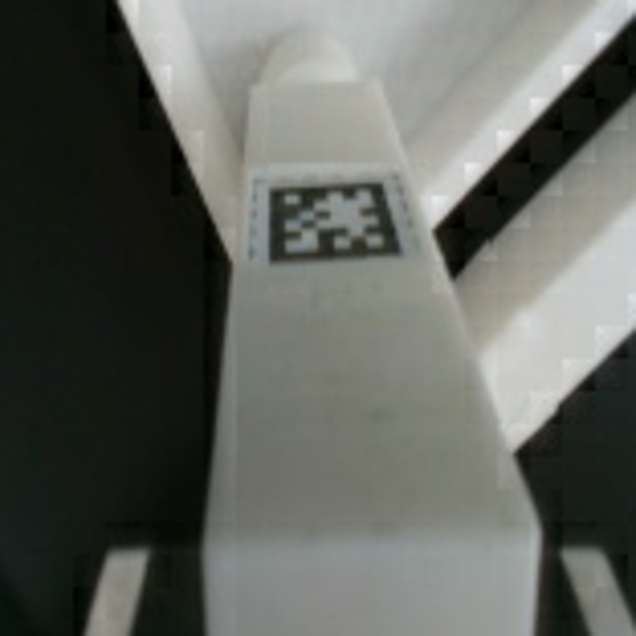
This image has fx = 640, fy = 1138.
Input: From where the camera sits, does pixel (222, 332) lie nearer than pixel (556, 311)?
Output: nope
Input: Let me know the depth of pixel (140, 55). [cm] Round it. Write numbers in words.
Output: eighteen centimetres
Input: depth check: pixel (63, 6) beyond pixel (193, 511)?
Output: nope
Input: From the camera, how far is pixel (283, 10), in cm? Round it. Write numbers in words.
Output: eighteen centimetres
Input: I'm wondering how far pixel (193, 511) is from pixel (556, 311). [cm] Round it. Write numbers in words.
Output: twelve centimetres
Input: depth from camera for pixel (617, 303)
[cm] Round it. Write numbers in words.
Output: eighteen centimetres
